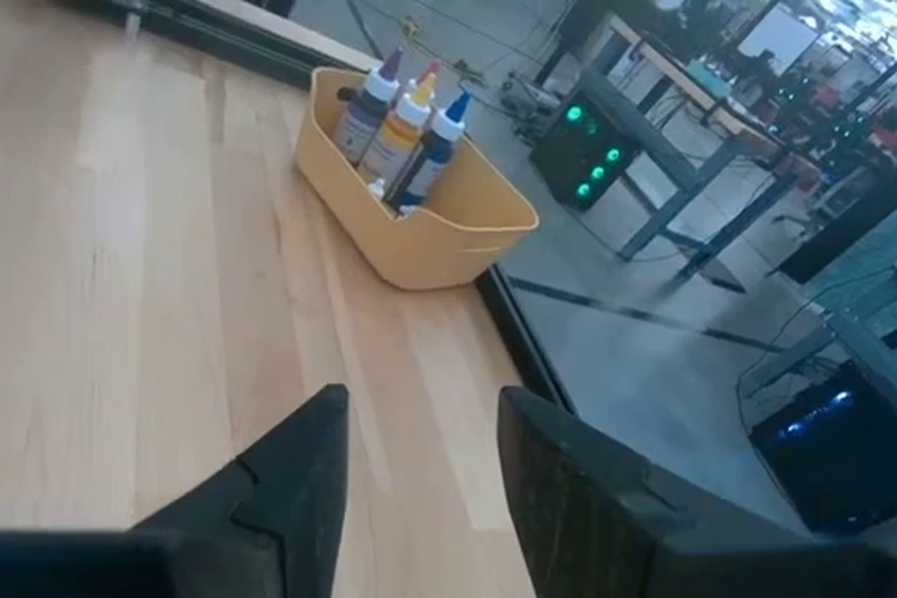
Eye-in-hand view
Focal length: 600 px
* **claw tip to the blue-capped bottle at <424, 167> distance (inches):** 17.5
